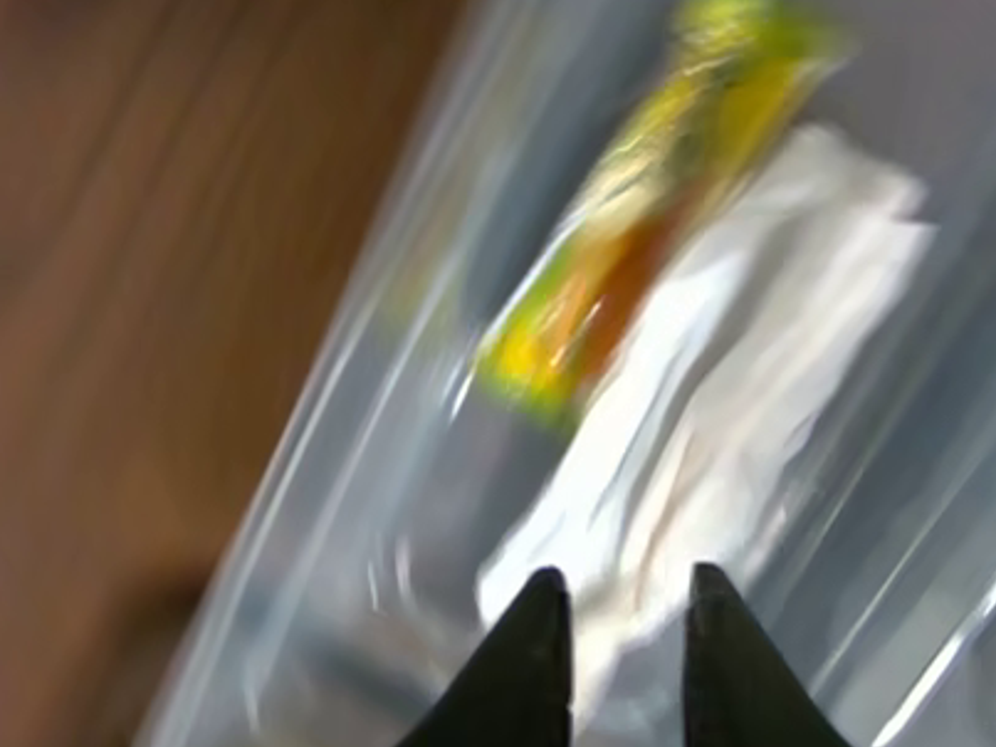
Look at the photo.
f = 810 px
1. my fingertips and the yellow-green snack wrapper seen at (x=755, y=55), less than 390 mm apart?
Yes.
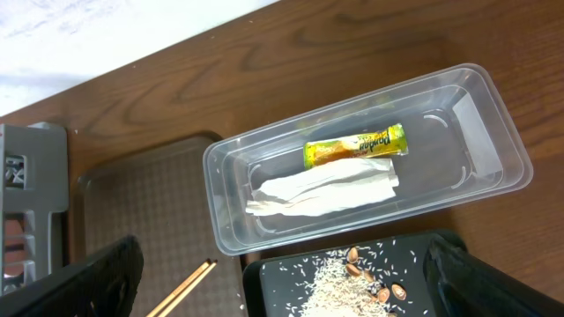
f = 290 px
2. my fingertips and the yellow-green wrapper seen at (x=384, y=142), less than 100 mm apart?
No.
